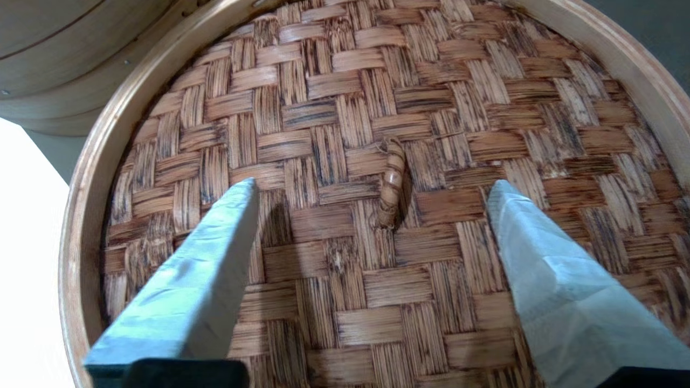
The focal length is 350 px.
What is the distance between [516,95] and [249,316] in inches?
5.87

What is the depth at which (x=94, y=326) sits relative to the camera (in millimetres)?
146

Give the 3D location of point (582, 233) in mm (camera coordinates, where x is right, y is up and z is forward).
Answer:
(92, -14, 133)

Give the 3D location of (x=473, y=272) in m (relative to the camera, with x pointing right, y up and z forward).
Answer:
(0.047, -0.029, 0.130)

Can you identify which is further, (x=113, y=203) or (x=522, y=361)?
(x=113, y=203)

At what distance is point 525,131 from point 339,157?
3.17 inches

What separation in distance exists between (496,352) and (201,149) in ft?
0.490

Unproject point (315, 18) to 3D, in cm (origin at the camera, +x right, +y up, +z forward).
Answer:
(-1.6, 9.3, 17.9)

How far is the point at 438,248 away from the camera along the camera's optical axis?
0.134m

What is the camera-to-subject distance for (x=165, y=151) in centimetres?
16.7

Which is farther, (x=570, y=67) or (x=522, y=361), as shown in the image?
(x=570, y=67)

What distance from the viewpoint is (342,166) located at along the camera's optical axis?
0.484 ft

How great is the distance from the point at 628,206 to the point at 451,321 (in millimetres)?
85

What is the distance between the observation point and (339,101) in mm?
158

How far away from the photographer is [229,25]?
0.611ft

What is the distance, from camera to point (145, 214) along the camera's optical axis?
0.524 feet

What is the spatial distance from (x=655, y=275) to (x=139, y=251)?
21.0cm

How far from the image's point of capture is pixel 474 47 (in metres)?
0.167

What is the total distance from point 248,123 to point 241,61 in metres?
0.039

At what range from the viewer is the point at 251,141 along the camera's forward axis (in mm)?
158
